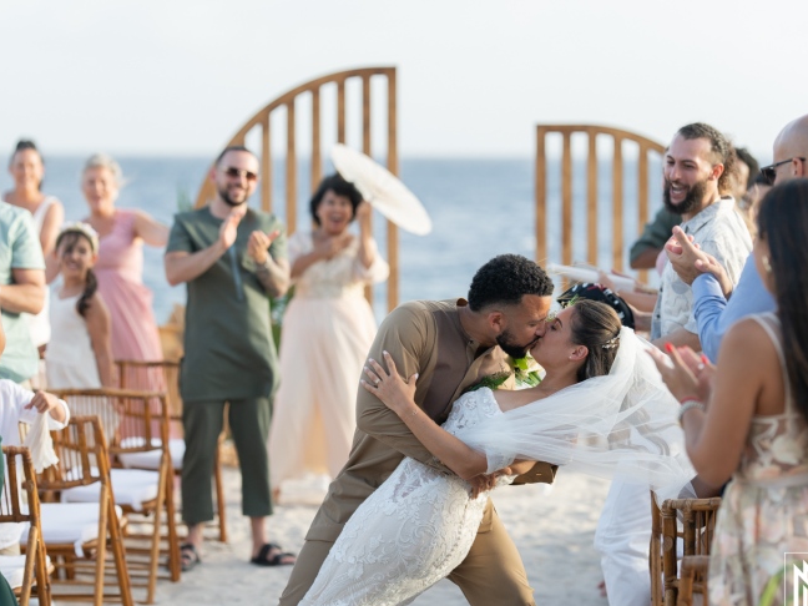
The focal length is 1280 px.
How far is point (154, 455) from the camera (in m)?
6.35
